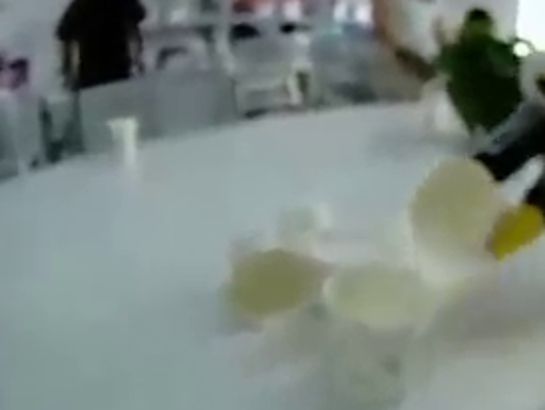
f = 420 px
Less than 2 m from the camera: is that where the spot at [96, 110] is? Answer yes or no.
Yes.
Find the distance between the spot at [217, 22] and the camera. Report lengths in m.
4.92 m.
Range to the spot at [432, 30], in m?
1.69 m.
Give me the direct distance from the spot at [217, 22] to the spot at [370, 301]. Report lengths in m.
5.25 m.
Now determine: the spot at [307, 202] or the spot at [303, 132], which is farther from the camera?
The spot at [303, 132].
